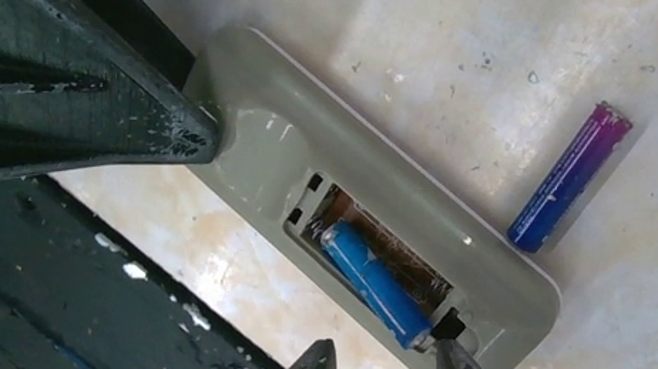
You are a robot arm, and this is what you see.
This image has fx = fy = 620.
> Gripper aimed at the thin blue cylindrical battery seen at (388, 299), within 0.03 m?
yes
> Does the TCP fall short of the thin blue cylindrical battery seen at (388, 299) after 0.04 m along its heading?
no
